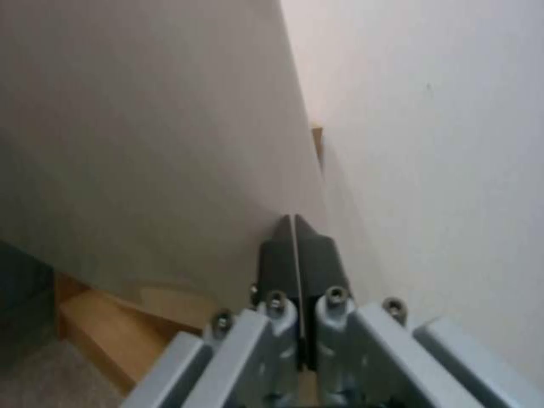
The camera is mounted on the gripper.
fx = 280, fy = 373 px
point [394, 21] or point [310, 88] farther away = point [310, 88]
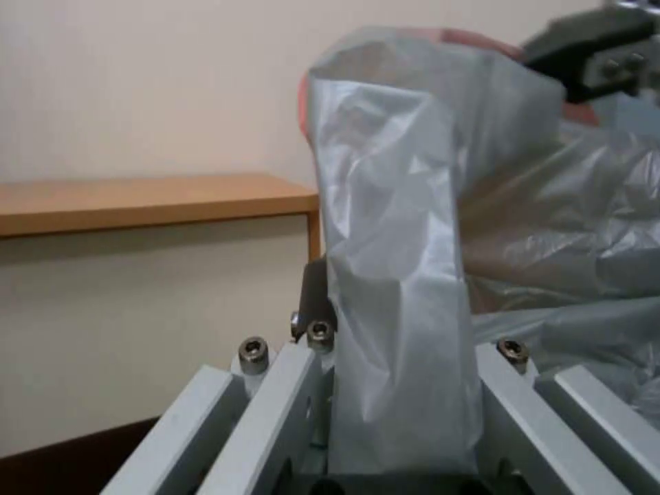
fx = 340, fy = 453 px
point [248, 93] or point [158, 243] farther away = point [248, 93]
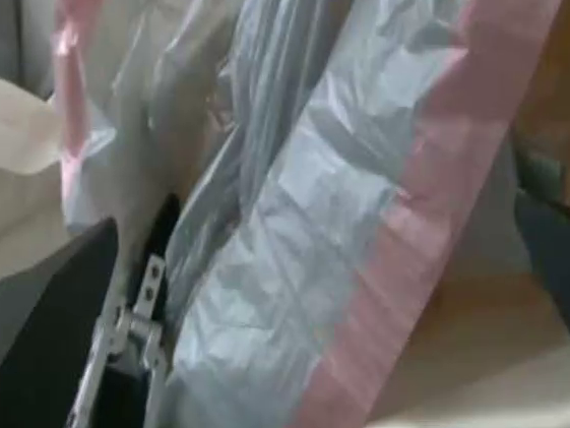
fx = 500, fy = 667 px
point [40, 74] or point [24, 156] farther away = point [40, 74]
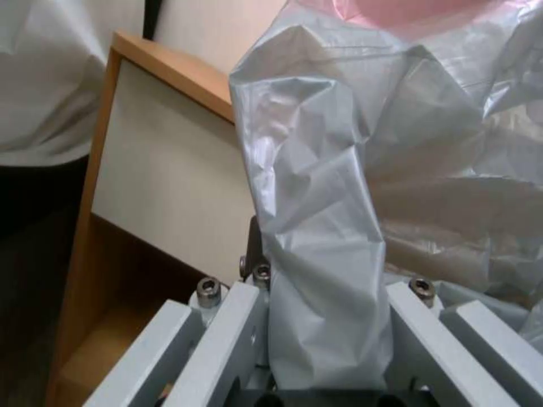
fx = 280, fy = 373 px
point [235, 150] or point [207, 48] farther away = point [207, 48]
